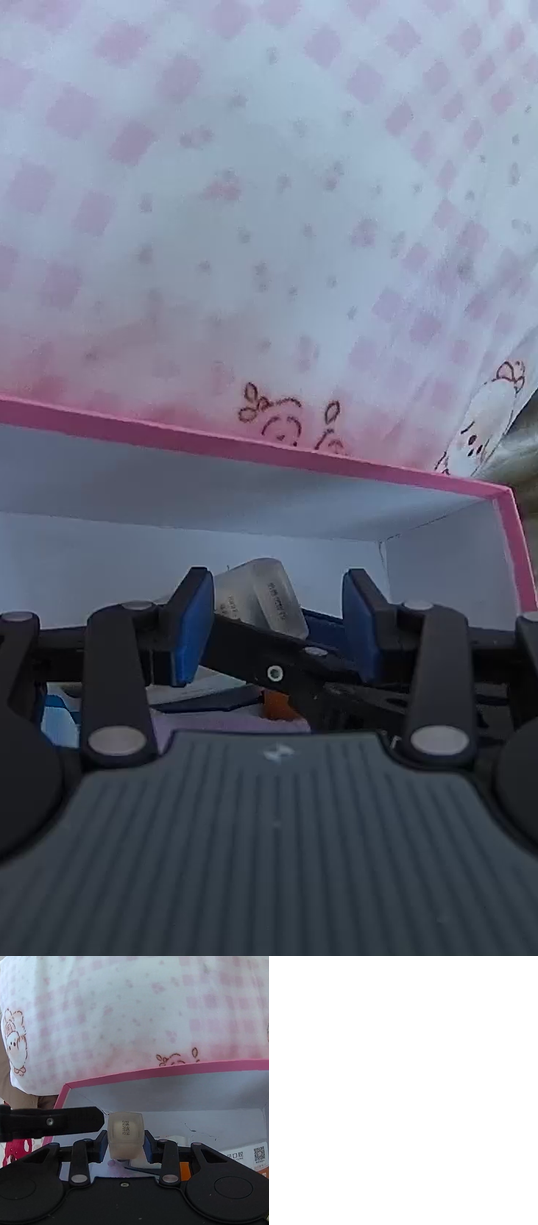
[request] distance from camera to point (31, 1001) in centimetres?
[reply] 18.6
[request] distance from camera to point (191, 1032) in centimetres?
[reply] 17.0
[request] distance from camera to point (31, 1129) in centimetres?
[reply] 7.1
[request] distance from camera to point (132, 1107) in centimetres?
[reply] 24.5
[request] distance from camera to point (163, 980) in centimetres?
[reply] 15.1
